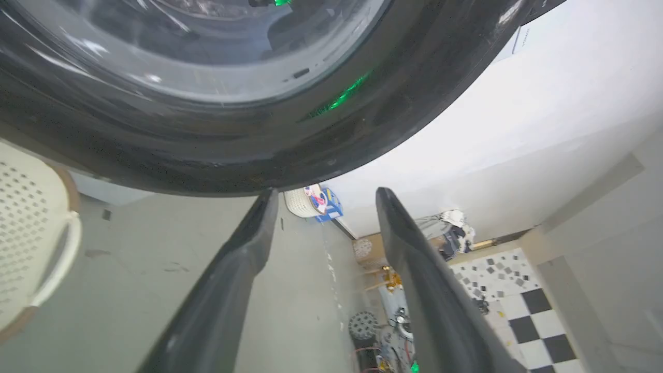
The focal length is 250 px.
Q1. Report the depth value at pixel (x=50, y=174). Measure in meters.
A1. Estimated at 0.313m.

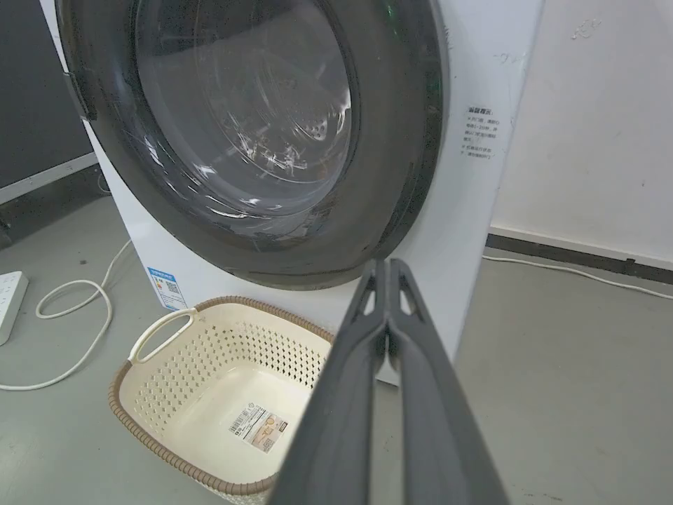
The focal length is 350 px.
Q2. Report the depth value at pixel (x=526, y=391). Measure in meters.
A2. Estimated at 0.591m.

